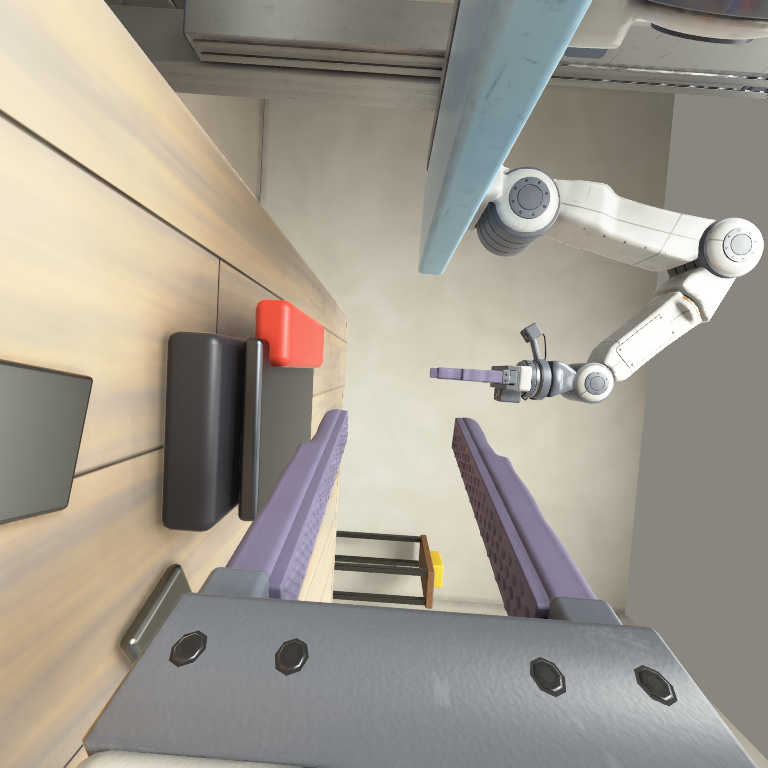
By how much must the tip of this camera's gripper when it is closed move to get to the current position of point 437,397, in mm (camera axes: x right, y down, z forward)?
(345, 66, 1973)

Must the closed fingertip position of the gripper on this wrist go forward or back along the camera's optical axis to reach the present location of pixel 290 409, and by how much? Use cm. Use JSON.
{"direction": "forward", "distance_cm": 12.7}

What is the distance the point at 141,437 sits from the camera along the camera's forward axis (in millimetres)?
190

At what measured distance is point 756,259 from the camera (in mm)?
496

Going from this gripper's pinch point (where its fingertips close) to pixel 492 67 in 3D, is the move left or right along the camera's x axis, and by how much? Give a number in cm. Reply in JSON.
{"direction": "right", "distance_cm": 5.8}

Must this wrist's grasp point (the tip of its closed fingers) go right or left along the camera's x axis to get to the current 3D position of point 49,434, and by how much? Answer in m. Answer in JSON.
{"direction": "left", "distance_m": 0.145}

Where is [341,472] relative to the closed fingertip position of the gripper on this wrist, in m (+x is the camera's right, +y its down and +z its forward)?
(-0.293, 0.570, 2.004)

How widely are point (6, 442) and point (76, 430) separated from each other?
0.087 ft

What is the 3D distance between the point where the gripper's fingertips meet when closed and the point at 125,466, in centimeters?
15.4

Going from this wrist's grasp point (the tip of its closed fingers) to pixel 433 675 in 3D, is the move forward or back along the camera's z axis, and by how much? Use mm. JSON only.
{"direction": "back", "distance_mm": 121}

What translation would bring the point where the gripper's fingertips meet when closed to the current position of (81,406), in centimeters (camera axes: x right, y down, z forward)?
(-14.5, -1.3, -2.0)

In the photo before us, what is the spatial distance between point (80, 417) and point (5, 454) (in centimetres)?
3.0

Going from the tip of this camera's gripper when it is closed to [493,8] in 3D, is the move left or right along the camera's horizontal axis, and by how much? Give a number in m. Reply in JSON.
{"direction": "right", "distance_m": 0.050}

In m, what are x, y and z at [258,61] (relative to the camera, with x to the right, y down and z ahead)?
(-0.179, -0.461, 0.463)

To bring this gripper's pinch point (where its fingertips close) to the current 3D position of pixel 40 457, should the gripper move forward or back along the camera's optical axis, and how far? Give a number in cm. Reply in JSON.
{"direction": "back", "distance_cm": 3.7}

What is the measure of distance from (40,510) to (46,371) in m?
0.056

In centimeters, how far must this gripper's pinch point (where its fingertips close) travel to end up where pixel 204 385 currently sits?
12.7

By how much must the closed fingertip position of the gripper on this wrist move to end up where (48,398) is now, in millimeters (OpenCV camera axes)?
(-144, -17, -35)

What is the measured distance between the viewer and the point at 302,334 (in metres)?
0.269

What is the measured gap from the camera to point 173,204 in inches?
8.05
